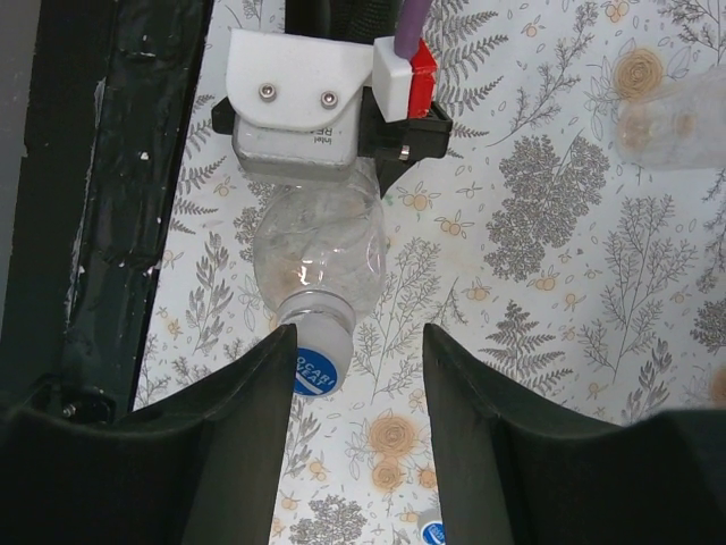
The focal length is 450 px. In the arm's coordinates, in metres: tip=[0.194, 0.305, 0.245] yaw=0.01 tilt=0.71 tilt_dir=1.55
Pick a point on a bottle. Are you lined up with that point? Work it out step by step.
Bottle: pixel (319, 244)
Going straight down, the gripper lands at: (358, 312)
Error right in the picture ≈ -0.016 m
Error up in the picture ≈ 0.026 m
Picture right, in the arm's axes = (cos(yaw), sin(yaw)) = (cos(0.01), sin(0.01)) = (1.000, 0.010)
Picture up, in the arm's axes = (-sin(yaw), cos(yaw)) = (-0.010, 1.000)
Move = error right * picture right + error up * picture up = -0.016 * (1.000, 0.010) + 0.026 * (-0.010, 1.000) = (-0.016, 0.026) m
New position = tip + move = (0.194, 0.305) + (-0.016, 0.026) = (0.178, 0.331) m
Distance to move = sqrt((-0.016)^2 + 0.026^2) = 0.031 m
Lined up (within 0.02 m)? 0.031 >= 0.02, so no
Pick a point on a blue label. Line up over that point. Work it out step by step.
Blue label: pixel (315, 377)
Going straight down, the gripper lands at: (358, 312)
Error right in the picture ≈ -0.015 m
Error up in the picture ≈ -0.020 m
Picture right, in the arm's axes = (cos(yaw), sin(yaw)) = (cos(0.01), sin(0.01)) = (1.000, 0.010)
Picture up, in the arm's axes = (-sin(yaw), cos(yaw)) = (-0.010, 1.000)
Move = error right * picture right + error up * picture up = -0.015 * (1.000, 0.010) + (-0.020) * (-0.010, 1.000) = (-0.015, -0.020) m
New position = tip + move = (0.194, 0.305) + (-0.015, -0.020) = (0.179, 0.285) m
Distance to move = sqrt((-0.015)^2 + (-0.020)^2) = 0.025 m
Lined up to begin with (within 0.02 m)? 0.025 >= 0.02, so no
